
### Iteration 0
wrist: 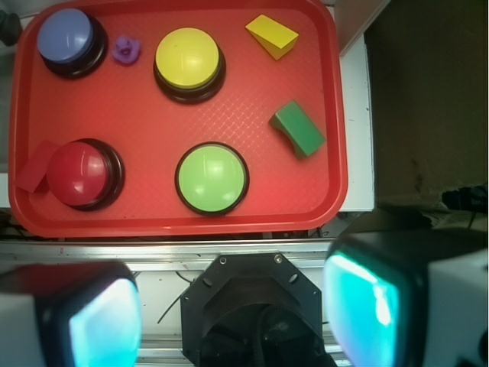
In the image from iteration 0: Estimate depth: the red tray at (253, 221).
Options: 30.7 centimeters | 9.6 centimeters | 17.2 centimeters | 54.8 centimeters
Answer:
30.7 centimeters

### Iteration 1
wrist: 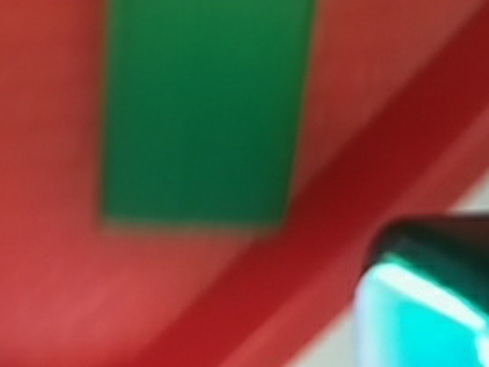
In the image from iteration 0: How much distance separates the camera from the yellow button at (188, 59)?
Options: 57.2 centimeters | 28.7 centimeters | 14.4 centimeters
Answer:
28.7 centimeters
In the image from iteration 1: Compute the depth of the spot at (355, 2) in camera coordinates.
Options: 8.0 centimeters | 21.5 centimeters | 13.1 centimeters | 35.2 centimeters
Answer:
13.1 centimeters
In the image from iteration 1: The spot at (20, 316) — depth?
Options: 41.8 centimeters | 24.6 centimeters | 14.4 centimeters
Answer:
14.4 centimeters
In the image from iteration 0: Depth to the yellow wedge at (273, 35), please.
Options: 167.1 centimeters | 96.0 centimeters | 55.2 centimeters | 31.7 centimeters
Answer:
31.7 centimeters
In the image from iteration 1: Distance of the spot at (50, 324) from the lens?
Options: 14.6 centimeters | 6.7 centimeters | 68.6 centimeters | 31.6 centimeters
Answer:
14.6 centimeters
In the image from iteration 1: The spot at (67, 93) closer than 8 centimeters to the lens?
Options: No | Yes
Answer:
No
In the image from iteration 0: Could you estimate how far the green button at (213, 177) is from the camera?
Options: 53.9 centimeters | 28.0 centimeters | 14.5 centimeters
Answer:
28.0 centimeters
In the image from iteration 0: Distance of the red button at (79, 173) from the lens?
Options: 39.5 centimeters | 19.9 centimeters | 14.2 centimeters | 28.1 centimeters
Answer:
28.1 centimeters
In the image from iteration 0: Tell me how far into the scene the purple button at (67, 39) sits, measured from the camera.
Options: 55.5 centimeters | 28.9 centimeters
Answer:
28.9 centimeters
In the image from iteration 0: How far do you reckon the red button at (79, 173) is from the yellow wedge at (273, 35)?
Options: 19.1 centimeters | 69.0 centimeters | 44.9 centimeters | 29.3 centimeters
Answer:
29.3 centimeters
